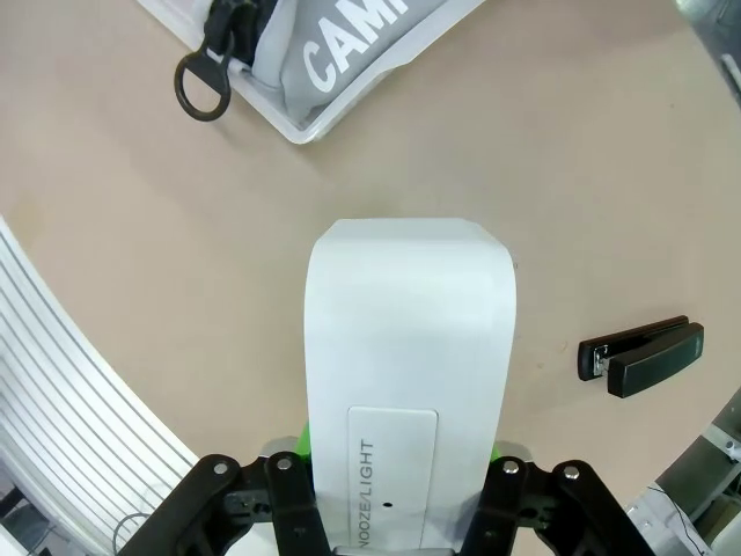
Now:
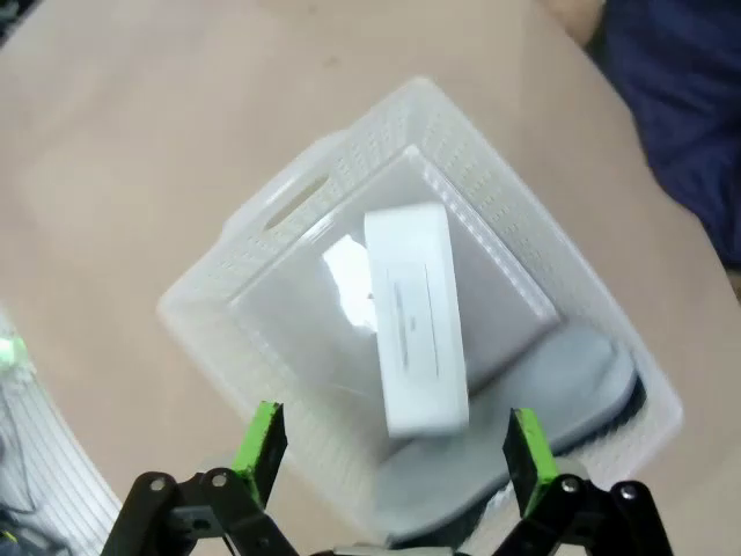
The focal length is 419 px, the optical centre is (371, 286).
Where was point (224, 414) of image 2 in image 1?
[101, 54]
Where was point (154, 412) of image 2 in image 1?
[44, 83]
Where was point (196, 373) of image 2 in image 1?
[83, 30]
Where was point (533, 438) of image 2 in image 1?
on the gripper
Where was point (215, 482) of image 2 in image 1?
on the gripper
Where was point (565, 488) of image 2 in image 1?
on the gripper
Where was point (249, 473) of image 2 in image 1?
on the gripper
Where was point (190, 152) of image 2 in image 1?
out of view
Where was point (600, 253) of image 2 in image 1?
out of view
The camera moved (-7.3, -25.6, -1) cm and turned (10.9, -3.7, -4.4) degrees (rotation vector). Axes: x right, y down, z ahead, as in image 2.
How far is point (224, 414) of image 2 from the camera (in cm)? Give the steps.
Match in image 1: (101, 54)
Lens distortion: too large to triangulate
Estimated depth: about 31.3 cm
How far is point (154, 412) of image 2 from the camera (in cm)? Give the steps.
Match in image 1: (44, 83)
Lens distortion: too large to triangulate
Estimated depth: about 31.6 cm
